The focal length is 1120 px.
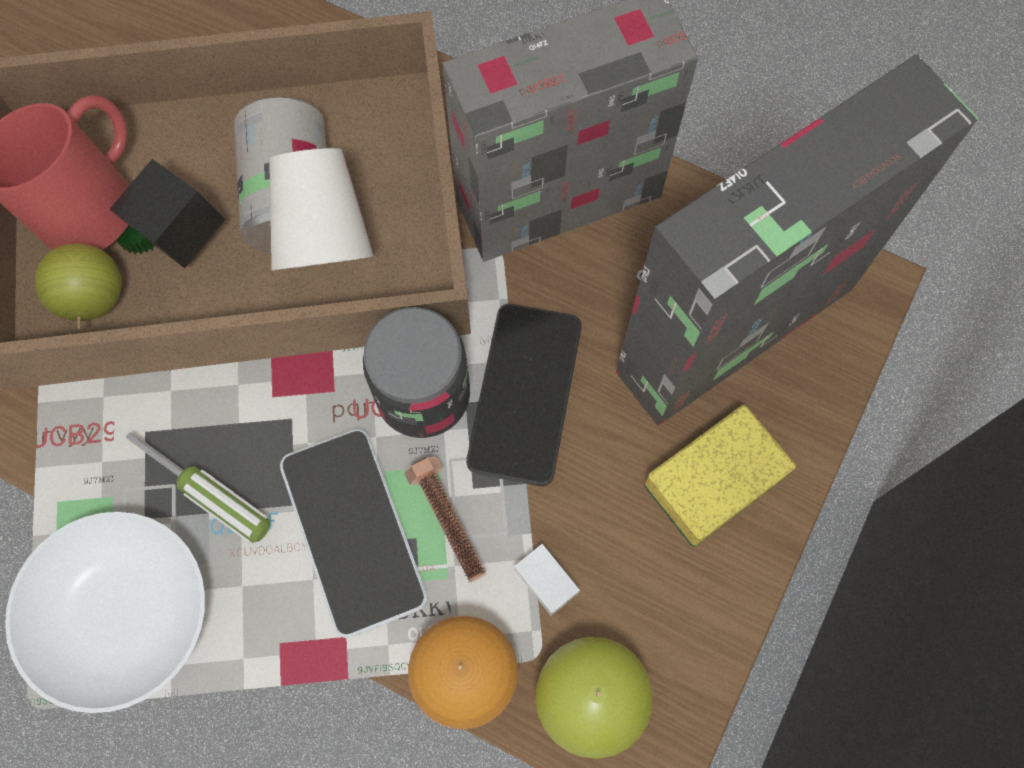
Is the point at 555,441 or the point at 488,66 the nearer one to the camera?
the point at 488,66

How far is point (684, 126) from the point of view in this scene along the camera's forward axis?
5.592 ft

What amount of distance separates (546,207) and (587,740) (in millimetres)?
404

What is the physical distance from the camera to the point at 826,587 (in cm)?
148.7

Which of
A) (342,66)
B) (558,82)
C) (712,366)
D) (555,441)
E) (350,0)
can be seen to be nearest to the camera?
(558,82)

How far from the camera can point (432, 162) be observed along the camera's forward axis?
0.964 metres

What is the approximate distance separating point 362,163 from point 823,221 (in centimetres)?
44.9

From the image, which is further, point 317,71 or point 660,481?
point 317,71

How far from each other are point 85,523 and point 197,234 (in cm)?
24.1

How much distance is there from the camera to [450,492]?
0.877 metres

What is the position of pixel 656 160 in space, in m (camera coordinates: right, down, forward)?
(0.115, -0.177, 0.886)

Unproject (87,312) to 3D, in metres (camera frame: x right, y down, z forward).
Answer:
(-0.334, -0.056, 0.880)

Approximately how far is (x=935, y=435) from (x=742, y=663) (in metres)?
0.839

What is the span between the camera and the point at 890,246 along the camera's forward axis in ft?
5.386

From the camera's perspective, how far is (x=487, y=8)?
1771 millimetres

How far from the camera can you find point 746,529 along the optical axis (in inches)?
34.16

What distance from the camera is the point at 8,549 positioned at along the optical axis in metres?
1.504
